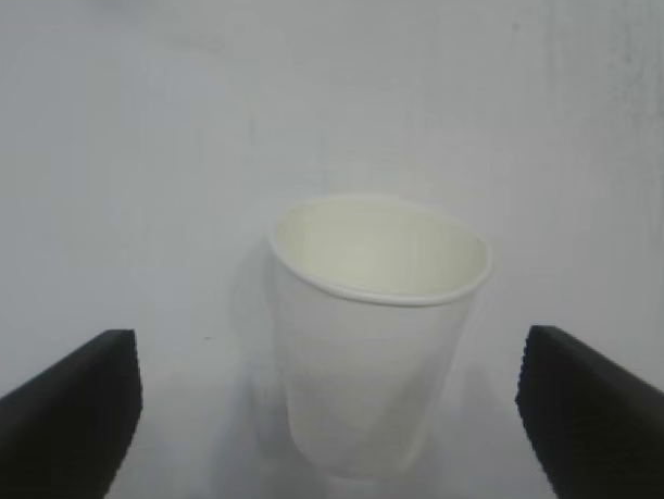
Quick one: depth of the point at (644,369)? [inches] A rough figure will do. 10 inches
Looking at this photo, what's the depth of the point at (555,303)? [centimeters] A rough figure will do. 25 centimeters
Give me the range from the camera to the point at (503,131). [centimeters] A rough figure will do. 24 centimeters
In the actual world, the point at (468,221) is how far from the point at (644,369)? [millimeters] 105 millimeters
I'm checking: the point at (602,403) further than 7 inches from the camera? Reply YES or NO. NO
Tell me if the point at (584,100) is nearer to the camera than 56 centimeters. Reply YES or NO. YES
